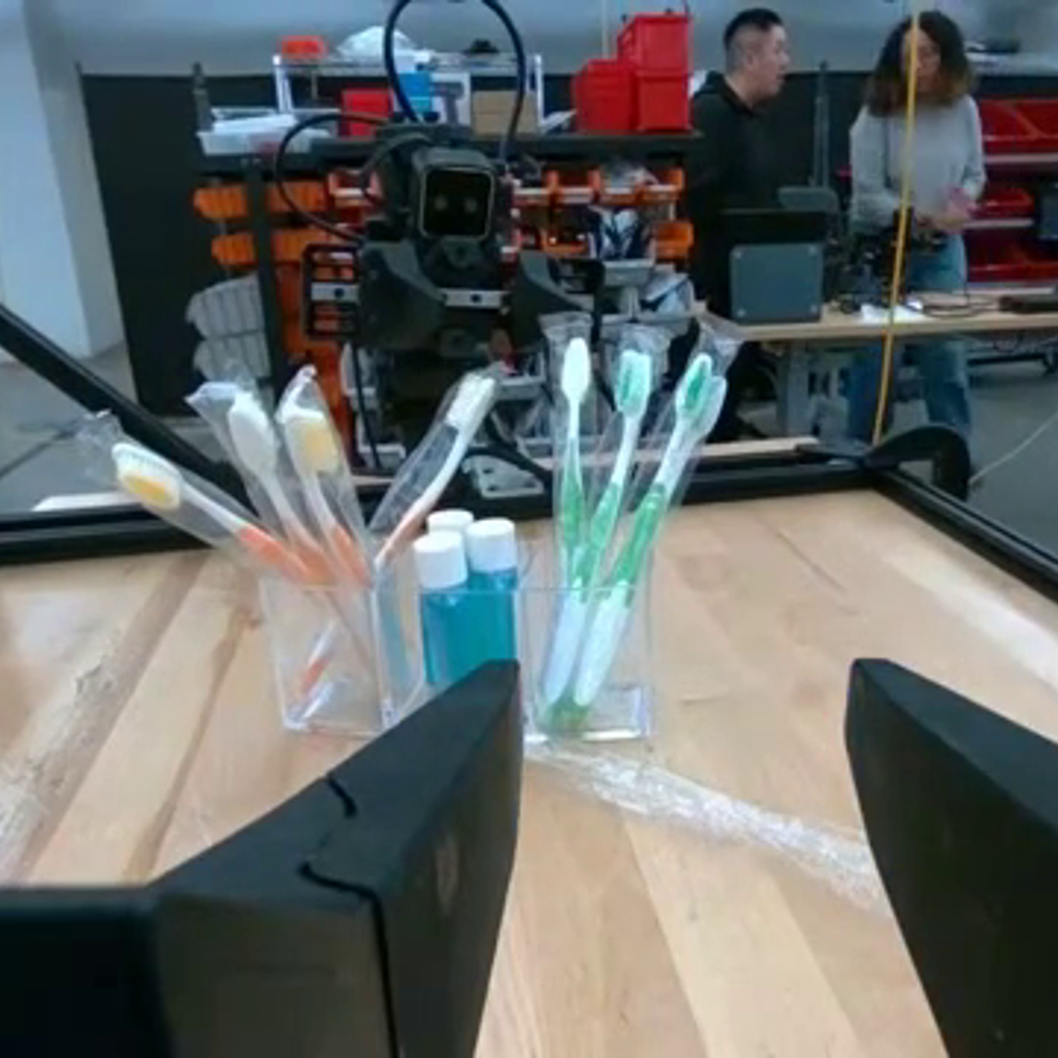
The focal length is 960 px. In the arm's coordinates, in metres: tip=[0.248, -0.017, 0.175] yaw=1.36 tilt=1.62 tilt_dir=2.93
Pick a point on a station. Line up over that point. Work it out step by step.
Station: at (677, 839)
Where the gripper would land: below the picture
Gap right in the picture ≈ 0.013 m
Gap up in the picture ≈ 0.221 m
Picture right, in the arm's axes = (cos(yaw), sin(yaw)) = (cos(1.36), sin(1.36)) = (0.209, 0.978)
Picture up, in the arm's axes = (-sin(yaw), cos(yaw)) = (-0.978, 0.209)
Move = gap right × picture right + gap up × picture up = 0.013 × (0.209, 0.978) + 0.221 × (-0.978, 0.209) = (-0.213, 0.059) m
Target = tip + move = (0.248, -0.017) + (-0.213, 0.059) = (0.035, 0.042) m
Distance to move = √((-0.213)² + 0.059²) = 0.221 m
Lined up before moving (within 0.02 m)? 0.221 ≥ 0.02, so no
